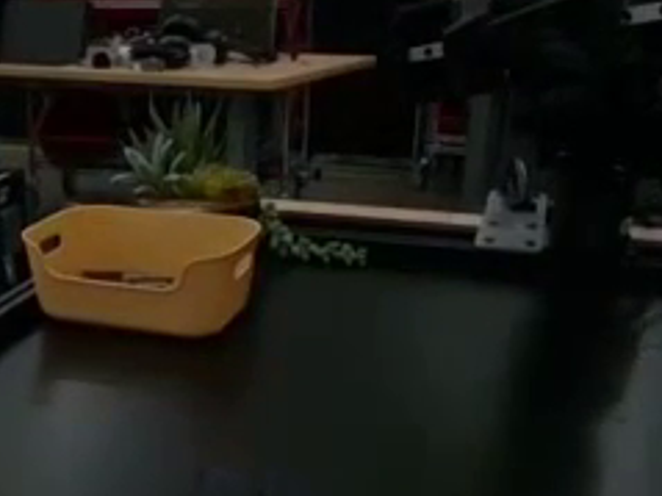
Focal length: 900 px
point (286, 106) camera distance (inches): 123.2
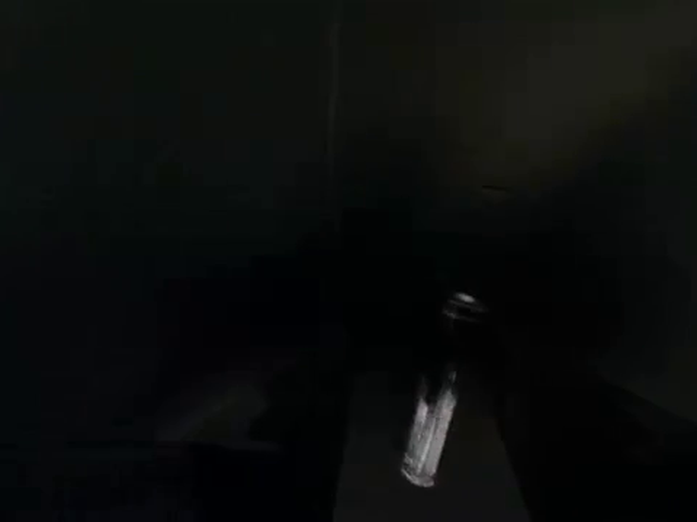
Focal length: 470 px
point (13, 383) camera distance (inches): 5.0
